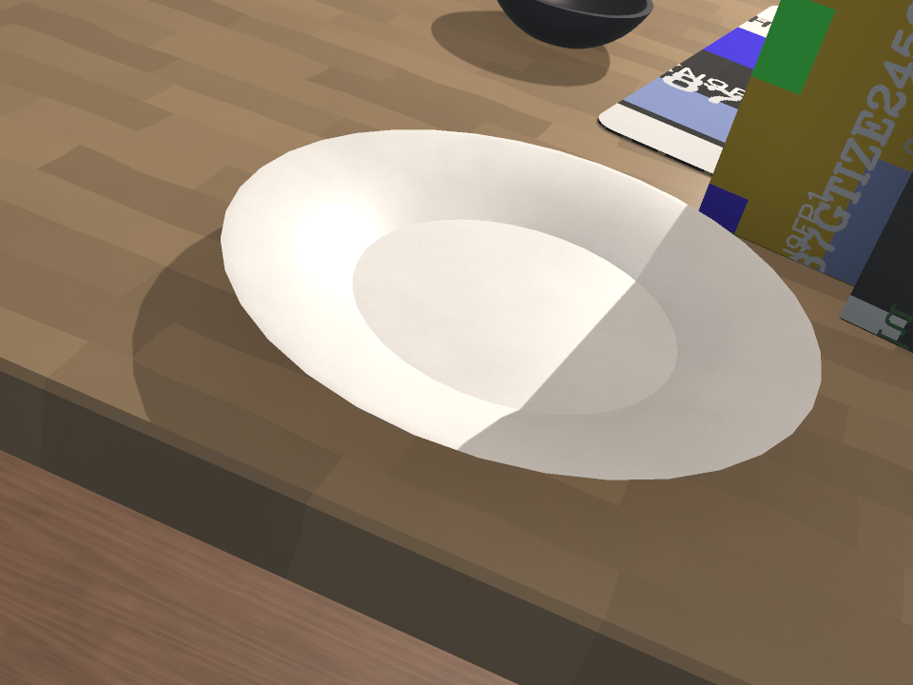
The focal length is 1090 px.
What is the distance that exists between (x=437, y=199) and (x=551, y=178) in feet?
0.138

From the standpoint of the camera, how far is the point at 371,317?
0.940 feet

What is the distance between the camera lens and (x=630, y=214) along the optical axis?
350 mm

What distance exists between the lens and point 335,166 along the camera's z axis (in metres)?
0.329

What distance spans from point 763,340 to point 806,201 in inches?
3.19

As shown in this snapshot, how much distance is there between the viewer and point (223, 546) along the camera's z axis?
9.89 inches

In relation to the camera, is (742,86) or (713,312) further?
(742,86)

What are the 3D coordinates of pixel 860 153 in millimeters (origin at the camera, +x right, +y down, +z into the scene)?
(129, -60, 347)

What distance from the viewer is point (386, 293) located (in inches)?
11.71

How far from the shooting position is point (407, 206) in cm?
33.4

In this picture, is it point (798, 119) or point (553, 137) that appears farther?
point (553, 137)

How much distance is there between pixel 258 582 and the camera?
1.009m

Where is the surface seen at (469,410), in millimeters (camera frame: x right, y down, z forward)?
(3, 16, 253)

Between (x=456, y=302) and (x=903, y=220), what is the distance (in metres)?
0.138

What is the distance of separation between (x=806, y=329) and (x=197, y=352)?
0.167 metres

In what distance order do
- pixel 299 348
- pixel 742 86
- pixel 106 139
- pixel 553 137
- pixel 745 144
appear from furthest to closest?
1. pixel 742 86
2. pixel 553 137
3. pixel 745 144
4. pixel 106 139
5. pixel 299 348

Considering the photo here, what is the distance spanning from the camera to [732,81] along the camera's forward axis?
512 mm
